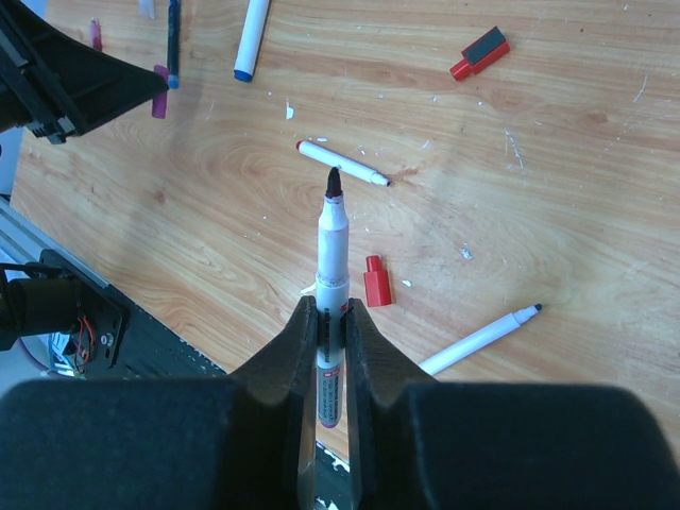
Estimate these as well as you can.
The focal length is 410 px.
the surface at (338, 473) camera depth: 29.6 cm.
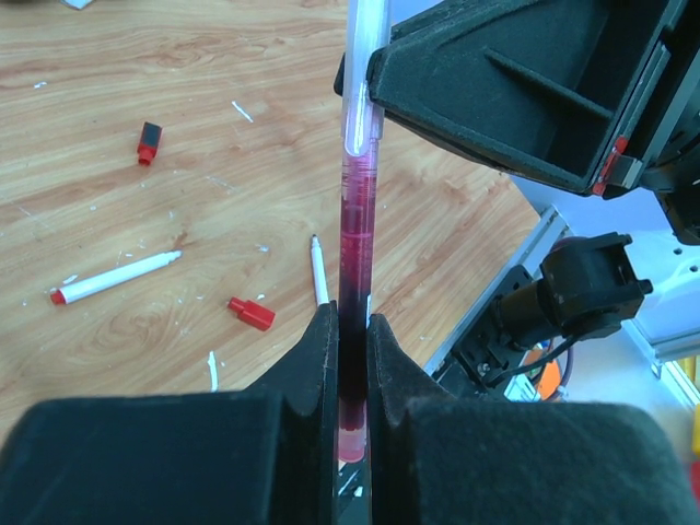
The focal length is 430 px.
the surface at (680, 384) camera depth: 69.7 cm.
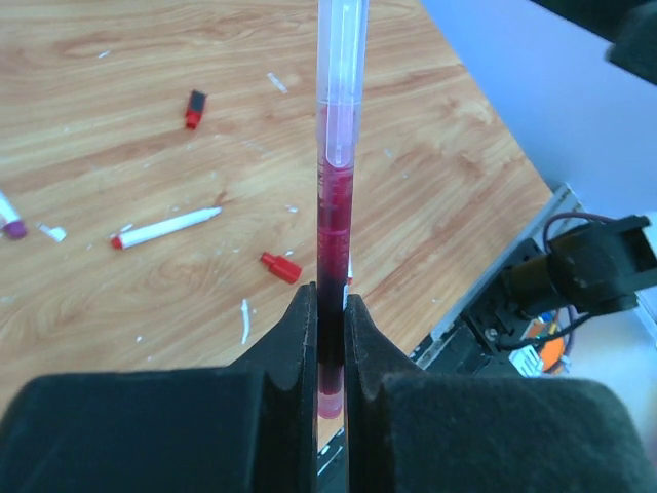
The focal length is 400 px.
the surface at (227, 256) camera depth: 31.2 cm.
